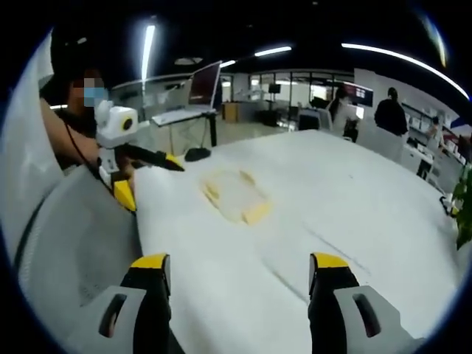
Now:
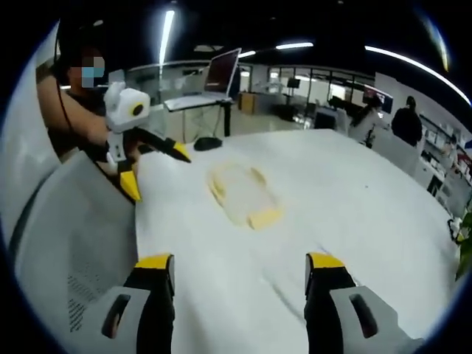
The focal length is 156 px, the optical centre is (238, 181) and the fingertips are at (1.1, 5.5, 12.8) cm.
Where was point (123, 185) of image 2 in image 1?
[118, 196]
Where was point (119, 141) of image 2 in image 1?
[111, 156]
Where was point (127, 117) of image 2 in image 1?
[118, 132]
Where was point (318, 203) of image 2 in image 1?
[306, 196]
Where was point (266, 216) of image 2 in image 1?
[259, 212]
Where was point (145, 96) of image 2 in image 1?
[133, 111]
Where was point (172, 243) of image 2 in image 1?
[172, 245]
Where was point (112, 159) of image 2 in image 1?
[105, 171]
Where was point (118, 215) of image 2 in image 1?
[119, 225]
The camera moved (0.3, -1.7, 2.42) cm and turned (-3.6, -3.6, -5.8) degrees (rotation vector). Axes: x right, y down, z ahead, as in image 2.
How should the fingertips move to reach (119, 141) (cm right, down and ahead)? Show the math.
Match in image 1: (111, 156)
Lens distortion: too large to triangulate
Estimated depth ≈ 20.0 cm
Right of the camera ≈ -19.9 cm
Down from the camera ≈ -6.8 cm
From the fingertips = (right, down, depth) − fingertips = (-19.9, -6.8, 20.0) − (1.1, 5.5, 12.8) = (-21.0, -12.3, 7.2) cm
Would closing now pinch that exact spot? no
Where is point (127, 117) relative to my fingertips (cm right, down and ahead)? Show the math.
Match in image 1: (118, 132)
Lens distortion: too large to triangulate
Estimated depth ≈ 19.2 cm
Right of the camera ≈ -18.0 cm
Down from the camera ≈ -10.4 cm
From the fingertips = (right, down, depth) − fingertips = (-18.0, -10.4, 19.2) − (1.1, 5.5, 12.8) = (-19.1, -15.9, 6.4) cm
Would closing now pinch that exact spot? no
